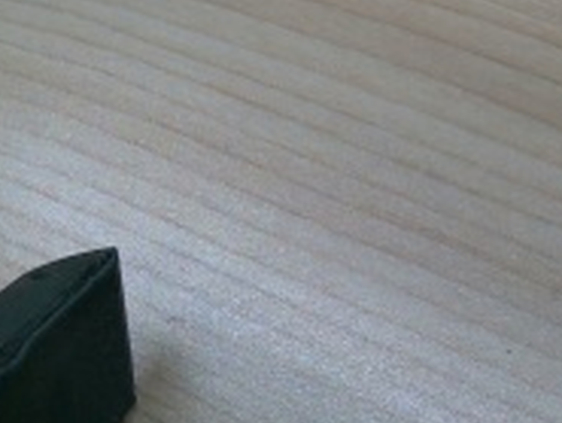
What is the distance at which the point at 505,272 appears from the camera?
10.1cm

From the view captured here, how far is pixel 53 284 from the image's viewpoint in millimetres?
75

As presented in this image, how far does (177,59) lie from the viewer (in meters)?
0.132

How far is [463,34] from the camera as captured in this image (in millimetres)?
126

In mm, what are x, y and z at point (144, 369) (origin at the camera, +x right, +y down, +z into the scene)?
(-20, 24, 102)

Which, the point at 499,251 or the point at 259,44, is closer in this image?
the point at 499,251

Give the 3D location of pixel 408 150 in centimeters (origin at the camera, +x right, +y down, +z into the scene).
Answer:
(2.3, -1.1, 11.5)

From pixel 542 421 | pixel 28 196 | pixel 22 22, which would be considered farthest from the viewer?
pixel 22 22

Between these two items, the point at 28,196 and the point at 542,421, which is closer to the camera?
the point at 542,421

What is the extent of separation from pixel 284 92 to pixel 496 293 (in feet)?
0.176

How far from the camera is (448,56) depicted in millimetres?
124

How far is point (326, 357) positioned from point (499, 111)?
55mm

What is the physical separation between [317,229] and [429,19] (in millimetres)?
51

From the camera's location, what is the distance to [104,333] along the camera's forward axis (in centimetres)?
7.9

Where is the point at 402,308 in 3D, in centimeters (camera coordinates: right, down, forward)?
(1.9, 1.5, 10.1)

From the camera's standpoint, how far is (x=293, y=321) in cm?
10.2

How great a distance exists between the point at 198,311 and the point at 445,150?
5.0 centimetres

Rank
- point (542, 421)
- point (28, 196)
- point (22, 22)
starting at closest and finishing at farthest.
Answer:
point (542, 421) < point (28, 196) < point (22, 22)

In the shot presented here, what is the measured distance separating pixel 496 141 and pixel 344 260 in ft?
0.115

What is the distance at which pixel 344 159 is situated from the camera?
11.5 cm

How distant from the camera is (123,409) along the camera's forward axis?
0.095 m

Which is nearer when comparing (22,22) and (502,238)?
(502,238)
